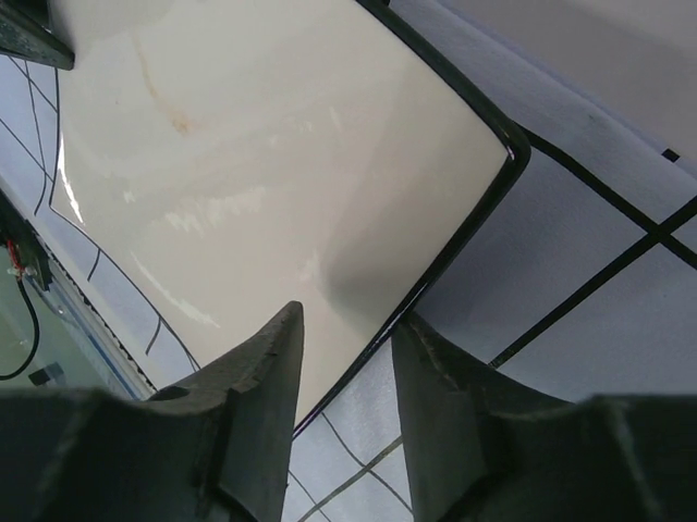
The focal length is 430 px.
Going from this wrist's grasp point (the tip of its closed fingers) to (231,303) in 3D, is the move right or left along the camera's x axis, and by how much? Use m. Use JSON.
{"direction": "left", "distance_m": 0.061}

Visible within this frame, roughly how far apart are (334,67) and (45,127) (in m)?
0.284

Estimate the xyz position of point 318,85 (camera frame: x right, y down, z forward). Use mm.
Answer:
(-10, -53, 129)

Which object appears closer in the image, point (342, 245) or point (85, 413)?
point (85, 413)

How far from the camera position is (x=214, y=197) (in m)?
0.190

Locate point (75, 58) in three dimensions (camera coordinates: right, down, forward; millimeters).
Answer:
(-147, -108, 223)

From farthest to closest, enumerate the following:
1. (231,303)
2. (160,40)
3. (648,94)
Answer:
(231,303), (160,40), (648,94)

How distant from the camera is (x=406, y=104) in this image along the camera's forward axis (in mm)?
112

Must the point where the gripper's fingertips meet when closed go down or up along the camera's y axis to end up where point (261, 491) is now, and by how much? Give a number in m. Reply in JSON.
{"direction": "down", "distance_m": 0.026}

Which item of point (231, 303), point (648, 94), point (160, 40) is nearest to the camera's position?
point (648, 94)

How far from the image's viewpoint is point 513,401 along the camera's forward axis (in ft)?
0.216

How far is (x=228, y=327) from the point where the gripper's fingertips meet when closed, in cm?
10.9

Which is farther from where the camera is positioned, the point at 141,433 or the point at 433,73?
the point at 433,73

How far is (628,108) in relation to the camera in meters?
0.083

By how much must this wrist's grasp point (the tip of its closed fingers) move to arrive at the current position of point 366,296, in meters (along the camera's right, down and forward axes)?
(0.007, -0.004, 0.003)

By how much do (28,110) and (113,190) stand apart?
12.5cm

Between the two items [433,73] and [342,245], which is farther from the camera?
[342,245]

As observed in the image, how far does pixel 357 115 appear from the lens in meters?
0.124

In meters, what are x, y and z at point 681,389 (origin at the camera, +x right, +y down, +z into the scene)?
(0.076, 0.030, 0.097)

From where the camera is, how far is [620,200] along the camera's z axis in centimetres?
9.0

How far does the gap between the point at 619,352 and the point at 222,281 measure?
174 millimetres

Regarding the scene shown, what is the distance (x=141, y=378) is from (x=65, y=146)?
0.233 m

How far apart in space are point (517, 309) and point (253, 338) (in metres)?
0.071

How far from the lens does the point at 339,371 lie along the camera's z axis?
0.599ft

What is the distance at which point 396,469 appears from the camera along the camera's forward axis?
0.609 ft

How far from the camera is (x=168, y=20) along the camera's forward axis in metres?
0.163
